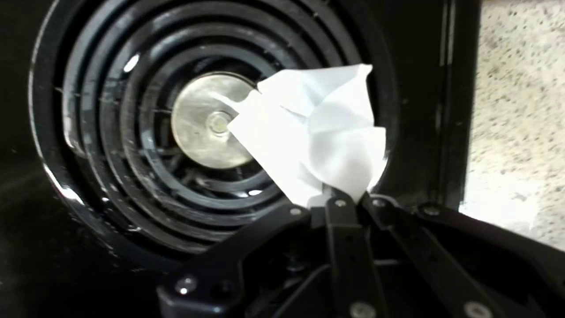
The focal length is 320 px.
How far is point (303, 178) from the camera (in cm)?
15.1
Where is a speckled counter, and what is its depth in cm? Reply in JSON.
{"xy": [516, 111], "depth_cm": 28.3}
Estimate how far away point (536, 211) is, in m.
0.31
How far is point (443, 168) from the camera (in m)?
0.23
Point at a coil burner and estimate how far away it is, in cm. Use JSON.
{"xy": [207, 133], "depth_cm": 20.5}
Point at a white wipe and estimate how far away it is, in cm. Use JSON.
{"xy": [309, 137], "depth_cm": 14.5}
